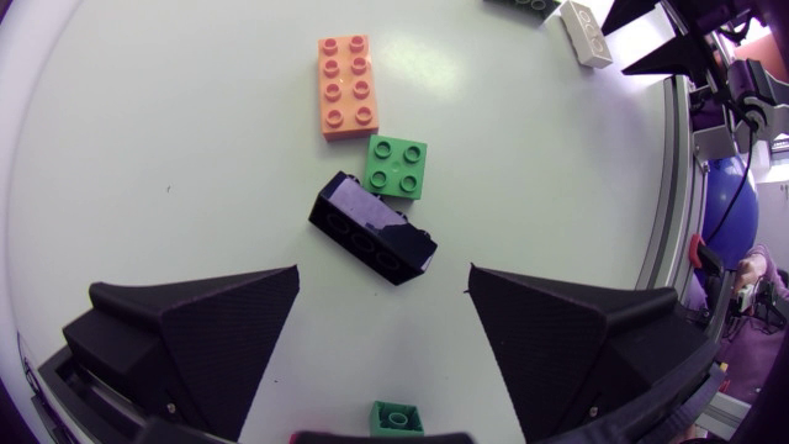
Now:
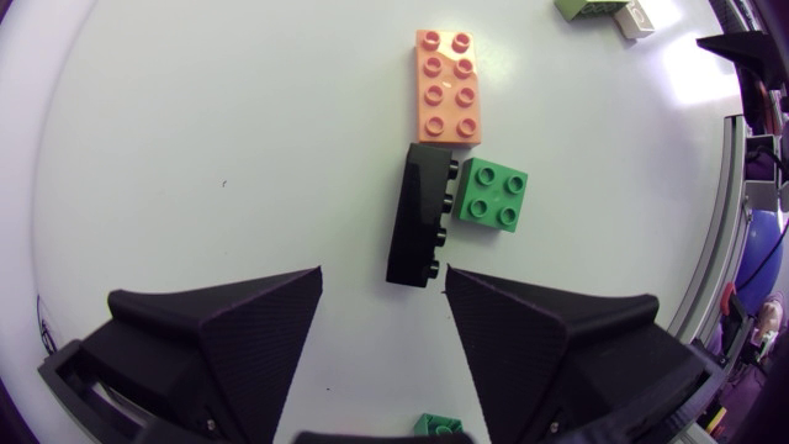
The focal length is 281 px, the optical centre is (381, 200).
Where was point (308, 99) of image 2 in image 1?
[235, 110]
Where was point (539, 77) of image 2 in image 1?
[438, 63]
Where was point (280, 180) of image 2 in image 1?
[215, 182]
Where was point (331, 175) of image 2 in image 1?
[255, 172]
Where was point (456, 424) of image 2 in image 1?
[411, 410]
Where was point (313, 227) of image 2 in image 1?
[244, 219]
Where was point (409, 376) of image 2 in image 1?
[352, 359]
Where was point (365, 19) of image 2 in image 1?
[281, 37]
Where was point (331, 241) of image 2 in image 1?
[259, 230]
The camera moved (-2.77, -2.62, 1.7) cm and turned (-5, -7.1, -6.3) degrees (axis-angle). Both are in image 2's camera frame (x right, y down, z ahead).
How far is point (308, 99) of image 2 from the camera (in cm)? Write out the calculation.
Match in image 1: (235, 110)
Lens distortion: too large to triangulate
Depth ≈ 15.2 cm
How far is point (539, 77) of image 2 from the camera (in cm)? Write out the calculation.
Match in image 1: (438, 63)
Lens distortion: too large to triangulate
Depth ≈ 14.3 cm
